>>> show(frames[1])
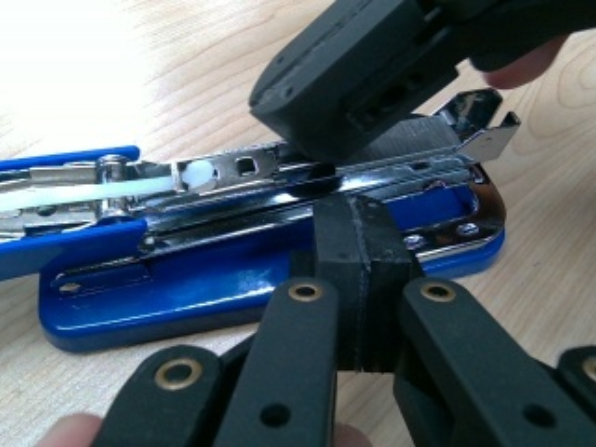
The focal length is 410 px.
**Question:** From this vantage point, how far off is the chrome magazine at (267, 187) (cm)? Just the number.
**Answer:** 10.0

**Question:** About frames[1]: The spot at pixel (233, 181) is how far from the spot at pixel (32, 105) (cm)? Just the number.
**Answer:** 10.5

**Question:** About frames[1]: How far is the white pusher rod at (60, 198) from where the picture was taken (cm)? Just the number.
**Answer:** 9.2

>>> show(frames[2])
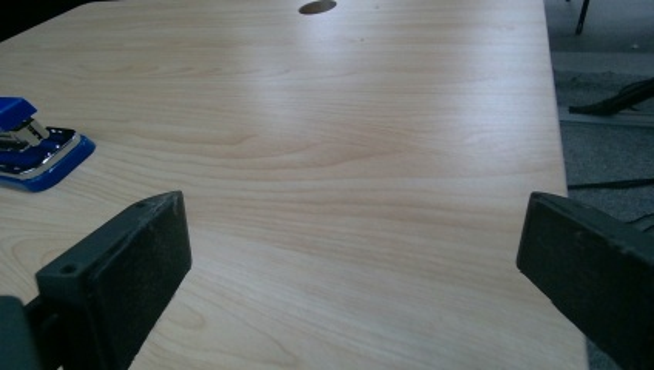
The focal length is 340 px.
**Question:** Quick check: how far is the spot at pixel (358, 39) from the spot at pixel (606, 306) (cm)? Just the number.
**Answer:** 32.3

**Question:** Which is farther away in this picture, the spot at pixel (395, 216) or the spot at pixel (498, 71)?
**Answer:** spot at pixel (498, 71)

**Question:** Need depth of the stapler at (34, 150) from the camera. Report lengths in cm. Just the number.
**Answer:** 25.6

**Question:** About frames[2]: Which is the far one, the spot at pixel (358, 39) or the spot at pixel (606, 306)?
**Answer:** spot at pixel (358, 39)

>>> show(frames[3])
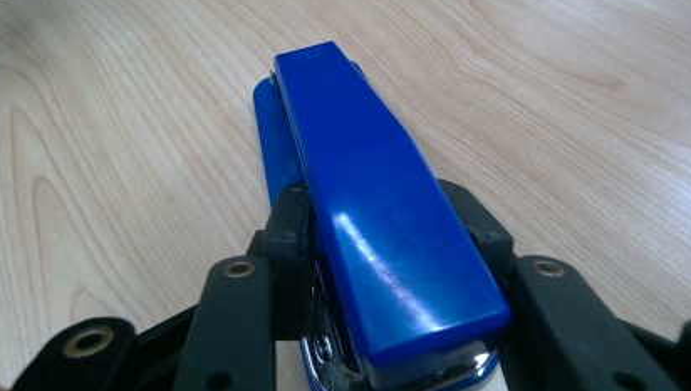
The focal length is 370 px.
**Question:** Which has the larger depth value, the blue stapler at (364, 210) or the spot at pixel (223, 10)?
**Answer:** spot at pixel (223, 10)

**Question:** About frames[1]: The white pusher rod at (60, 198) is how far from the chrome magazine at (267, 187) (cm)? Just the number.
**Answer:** 4.7

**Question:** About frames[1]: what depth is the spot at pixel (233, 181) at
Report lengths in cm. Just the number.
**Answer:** 9.8

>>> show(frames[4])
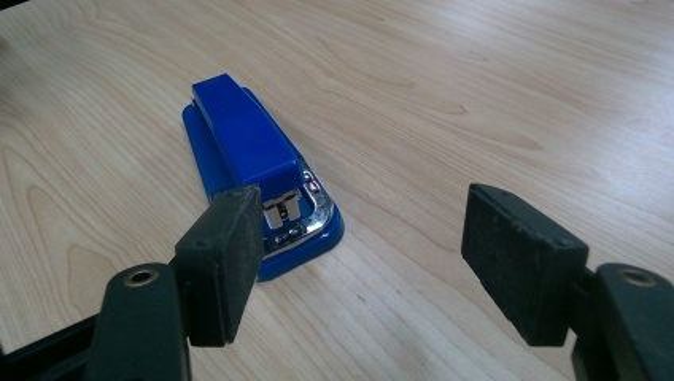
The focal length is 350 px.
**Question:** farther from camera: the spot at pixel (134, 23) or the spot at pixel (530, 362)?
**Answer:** spot at pixel (134, 23)

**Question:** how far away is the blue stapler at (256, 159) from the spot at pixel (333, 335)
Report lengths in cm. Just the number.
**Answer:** 8.1

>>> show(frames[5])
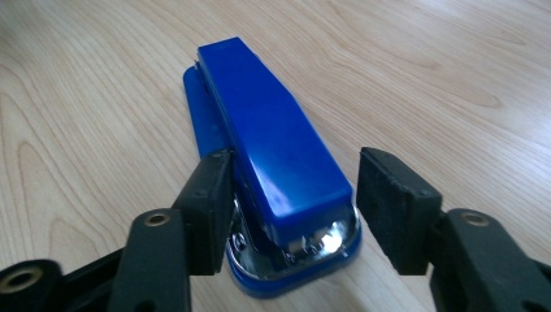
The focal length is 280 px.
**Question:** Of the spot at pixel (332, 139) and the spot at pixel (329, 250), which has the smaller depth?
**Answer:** spot at pixel (329, 250)

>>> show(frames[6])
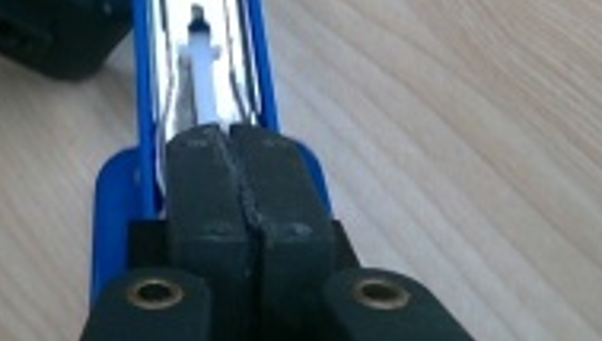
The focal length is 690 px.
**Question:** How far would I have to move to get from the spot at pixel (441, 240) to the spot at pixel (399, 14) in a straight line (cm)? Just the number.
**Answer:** 5.9

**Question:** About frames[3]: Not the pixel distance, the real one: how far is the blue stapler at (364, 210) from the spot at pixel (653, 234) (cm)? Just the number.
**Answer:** 11.4

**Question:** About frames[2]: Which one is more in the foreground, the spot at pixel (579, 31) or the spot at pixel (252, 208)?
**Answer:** spot at pixel (252, 208)

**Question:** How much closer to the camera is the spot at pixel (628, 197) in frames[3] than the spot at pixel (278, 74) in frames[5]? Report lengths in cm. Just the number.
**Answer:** 4.7

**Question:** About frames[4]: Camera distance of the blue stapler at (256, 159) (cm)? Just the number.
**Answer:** 13.0

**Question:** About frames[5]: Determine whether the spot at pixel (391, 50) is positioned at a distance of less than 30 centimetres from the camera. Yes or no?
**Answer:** Yes.

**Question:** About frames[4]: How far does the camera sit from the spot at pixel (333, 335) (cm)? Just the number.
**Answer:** 14.8

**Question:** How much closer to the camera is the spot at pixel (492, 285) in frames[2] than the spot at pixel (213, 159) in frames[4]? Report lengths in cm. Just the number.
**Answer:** 4.4

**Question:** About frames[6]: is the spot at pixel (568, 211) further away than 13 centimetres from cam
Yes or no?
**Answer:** Yes.

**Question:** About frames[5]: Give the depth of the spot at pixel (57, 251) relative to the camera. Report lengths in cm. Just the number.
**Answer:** 12.5

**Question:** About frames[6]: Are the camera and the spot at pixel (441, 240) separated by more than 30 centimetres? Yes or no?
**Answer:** No.

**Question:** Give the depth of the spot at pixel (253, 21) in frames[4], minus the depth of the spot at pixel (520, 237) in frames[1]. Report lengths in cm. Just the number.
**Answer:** 17.3

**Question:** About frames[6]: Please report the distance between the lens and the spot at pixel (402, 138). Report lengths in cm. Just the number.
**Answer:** 16.5

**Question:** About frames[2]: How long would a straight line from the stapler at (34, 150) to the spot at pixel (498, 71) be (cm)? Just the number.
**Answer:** 36.2

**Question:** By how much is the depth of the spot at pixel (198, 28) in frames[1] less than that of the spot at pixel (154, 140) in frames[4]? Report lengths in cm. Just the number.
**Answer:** 3.6

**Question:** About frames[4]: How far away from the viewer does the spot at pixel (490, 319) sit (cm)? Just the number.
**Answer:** 14.8

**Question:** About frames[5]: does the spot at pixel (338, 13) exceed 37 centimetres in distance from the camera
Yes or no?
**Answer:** No.

